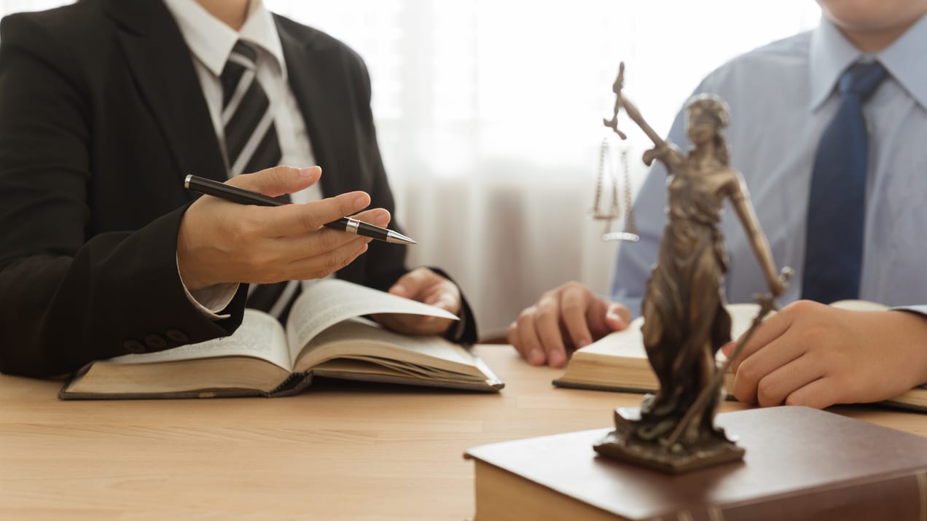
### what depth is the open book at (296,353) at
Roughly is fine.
The depth is 85 centimetres.

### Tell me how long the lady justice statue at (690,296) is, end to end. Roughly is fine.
My estimate is 16 centimetres.

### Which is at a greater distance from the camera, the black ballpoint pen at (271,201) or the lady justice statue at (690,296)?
My answer is the black ballpoint pen.

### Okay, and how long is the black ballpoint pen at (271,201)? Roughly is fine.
I'd put the black ballpoint pen at (271,201) at 14 centimetres.

